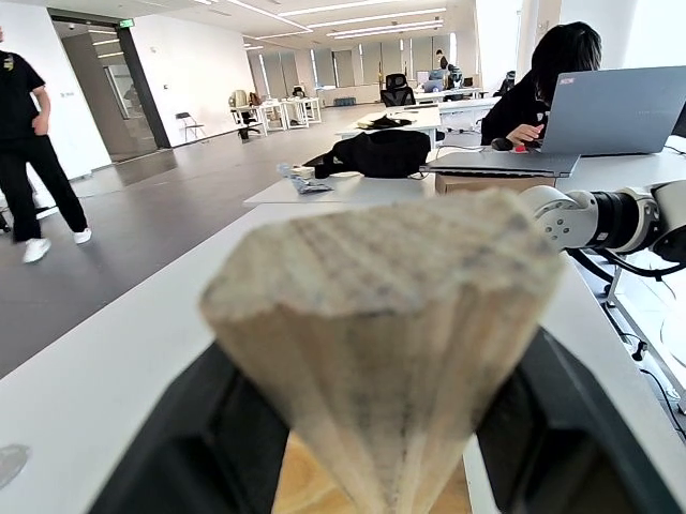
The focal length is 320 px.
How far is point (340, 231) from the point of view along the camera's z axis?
0.216 feet

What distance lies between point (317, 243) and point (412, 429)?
0.142 feet

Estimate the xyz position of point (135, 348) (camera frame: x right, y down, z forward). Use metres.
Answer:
(-0.289, 0.096, 0.418)

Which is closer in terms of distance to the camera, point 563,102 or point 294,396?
point 294,396

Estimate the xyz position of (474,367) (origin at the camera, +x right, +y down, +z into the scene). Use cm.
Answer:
(2.1, 1.7, 6.0)

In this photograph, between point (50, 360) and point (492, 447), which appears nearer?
point (492, 447)

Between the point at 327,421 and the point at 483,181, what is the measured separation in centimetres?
75.5

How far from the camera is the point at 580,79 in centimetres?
88.8

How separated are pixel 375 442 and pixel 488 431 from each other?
2.4 centimetres

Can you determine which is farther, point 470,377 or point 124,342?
point 124,342

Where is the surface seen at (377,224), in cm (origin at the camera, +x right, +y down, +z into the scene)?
(0.4, -1.0, 6.6)

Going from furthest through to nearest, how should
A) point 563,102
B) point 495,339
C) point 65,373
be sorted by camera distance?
point 563,102
point 65,373
point 495,339

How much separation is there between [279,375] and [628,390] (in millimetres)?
359

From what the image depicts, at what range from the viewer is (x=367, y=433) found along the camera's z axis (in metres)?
0.069

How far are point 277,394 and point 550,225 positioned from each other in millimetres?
356

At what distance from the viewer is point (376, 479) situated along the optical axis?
3.23 inches

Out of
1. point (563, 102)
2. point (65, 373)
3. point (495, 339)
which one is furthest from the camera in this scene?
point (563, 102)

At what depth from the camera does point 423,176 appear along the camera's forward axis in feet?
3.173

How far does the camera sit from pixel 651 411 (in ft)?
0.903

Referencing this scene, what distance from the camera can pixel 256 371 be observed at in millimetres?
62

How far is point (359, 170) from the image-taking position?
3.274 feet

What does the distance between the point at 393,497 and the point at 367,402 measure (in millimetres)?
46

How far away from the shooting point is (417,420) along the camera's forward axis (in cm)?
6.6
